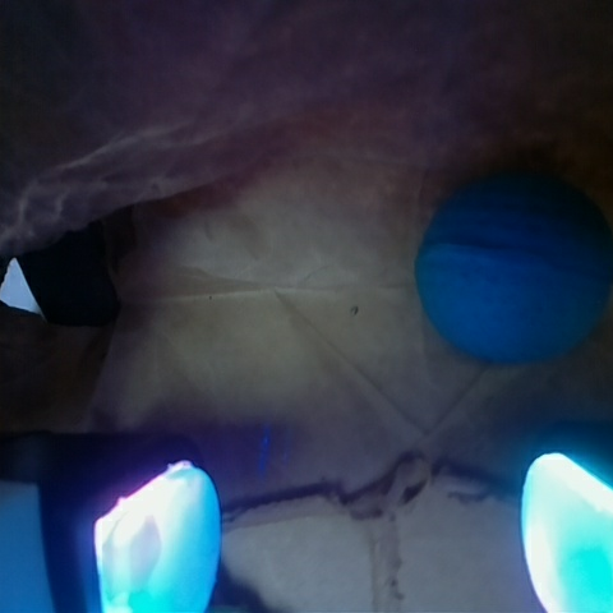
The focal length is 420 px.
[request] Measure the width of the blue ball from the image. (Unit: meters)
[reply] 0.038 metres.
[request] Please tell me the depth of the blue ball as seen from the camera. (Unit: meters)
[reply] 0.078 metres.
